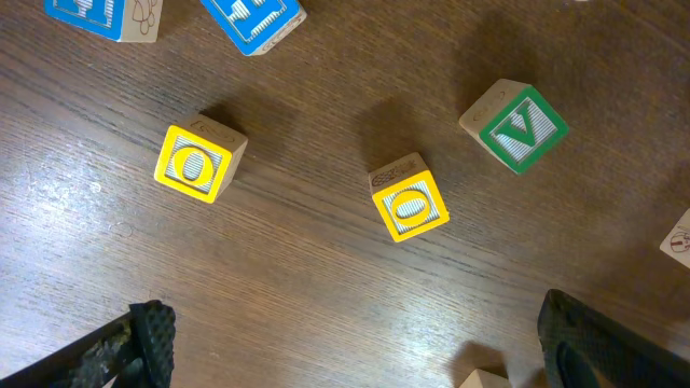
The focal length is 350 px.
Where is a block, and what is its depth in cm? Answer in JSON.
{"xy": [511, 120], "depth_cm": 15.3}
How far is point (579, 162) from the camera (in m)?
0.19
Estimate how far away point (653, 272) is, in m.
0.22
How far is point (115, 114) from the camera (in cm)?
18.6
